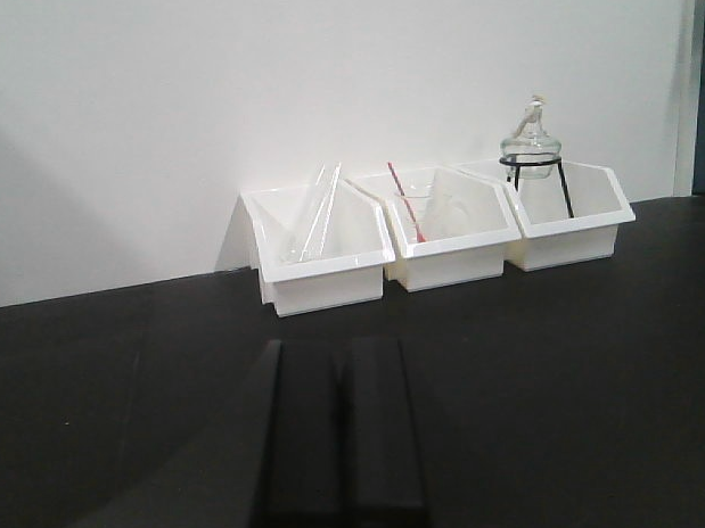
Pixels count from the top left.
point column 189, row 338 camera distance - 62.2 centimetres
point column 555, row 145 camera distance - 76.0 centimetres
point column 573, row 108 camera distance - 91.6 centimetres
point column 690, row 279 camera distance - 66.7 centimetres
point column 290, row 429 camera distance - 8.8 centimetres
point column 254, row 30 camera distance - 74.4 centimetres
